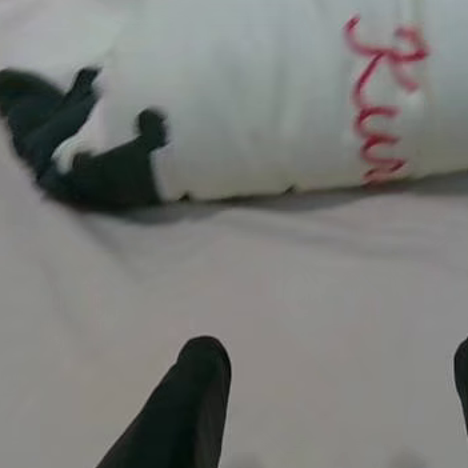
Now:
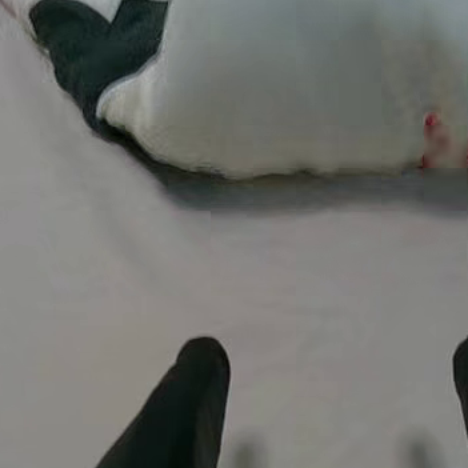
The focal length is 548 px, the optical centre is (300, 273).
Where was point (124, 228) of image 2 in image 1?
[75, 300]
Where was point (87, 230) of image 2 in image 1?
[37, 302]
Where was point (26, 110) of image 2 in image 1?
out of view
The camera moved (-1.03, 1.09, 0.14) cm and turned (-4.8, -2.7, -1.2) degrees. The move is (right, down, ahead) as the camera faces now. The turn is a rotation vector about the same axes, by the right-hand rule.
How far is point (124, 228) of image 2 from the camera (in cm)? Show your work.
In image 1: (75, 300)
Lens distortion: small
Corrected for the turn = (75, 300) rotated by (4.8, 2.7, 1.2) degrees = (105, 250)
Shift in y = 250 − 228 = 22 px
Pixels from centre = 250 − 273 = -23 px
Depth = (focal length × move down − pixels from centre × move ahead) ÷ shift = (548 × 1.09 − (-23) × 0.14) ÷ 22 = (597.32 − (-3.22)) ÷ 22 = 600.54 ÷ 22 = 27.3 cm
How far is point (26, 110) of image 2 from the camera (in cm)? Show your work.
In image 1: out of view, so can't triangulate
Estimated depth ≈ 35.6 cm
